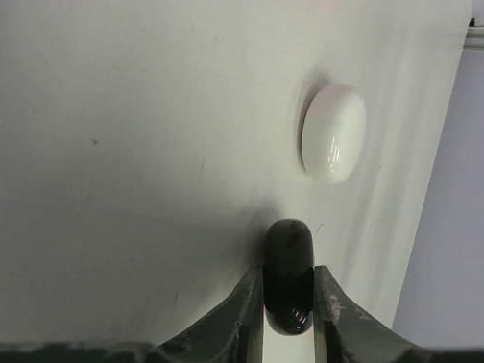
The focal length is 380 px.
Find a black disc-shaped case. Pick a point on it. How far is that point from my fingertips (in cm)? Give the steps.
Where the fingertips would meet: pixel (289, 273), depth ≈ 14.9 cm
Black disc-shaped case: pixel (289, 274), depth ≈ 13.6 cm
Forward = object depth - fingertip depth = 13.6 - 14.9 = -1.3 cm
Right of the fingertips ≈ 0.0 cm
Down from the fingertips ≈ -0.1 cm
Straight-line distance = sqrt(forward^2 + right^2 + down^2) = sqrt((-1.3)^2 + 0.0^2 + (-0.1)^2) = 1.3 cm
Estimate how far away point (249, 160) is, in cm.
14.2
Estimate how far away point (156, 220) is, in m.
0.107
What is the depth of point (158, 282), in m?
0.114
